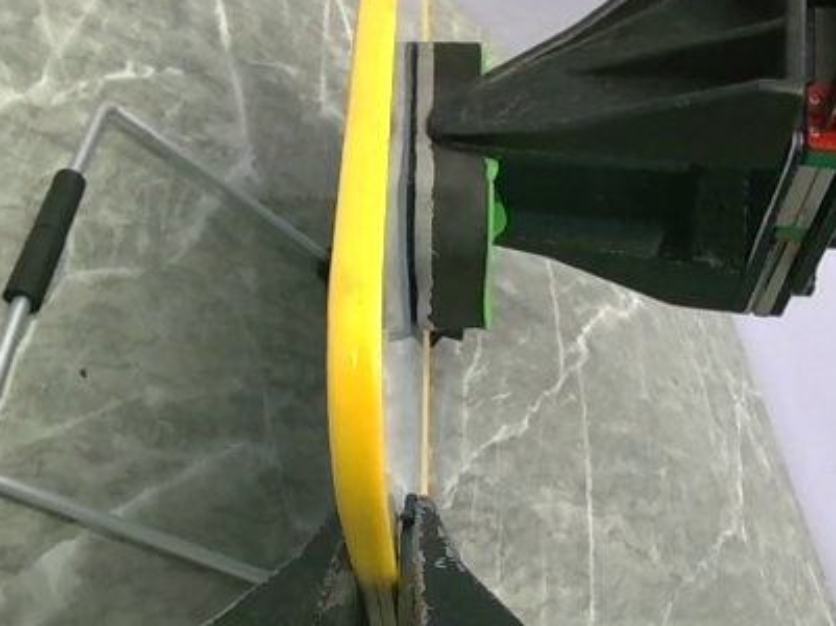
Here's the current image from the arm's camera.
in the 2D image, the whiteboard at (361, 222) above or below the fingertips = above
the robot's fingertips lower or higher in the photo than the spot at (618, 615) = higher
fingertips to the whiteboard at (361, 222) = 66 millimeters
